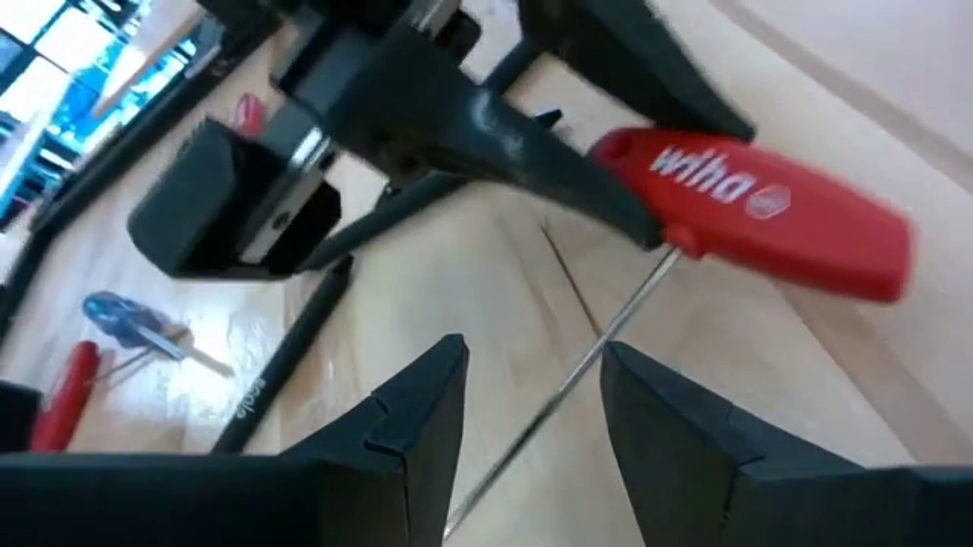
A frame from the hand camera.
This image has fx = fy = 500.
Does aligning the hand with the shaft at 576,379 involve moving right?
Yes
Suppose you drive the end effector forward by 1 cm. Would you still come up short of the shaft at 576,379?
Yes
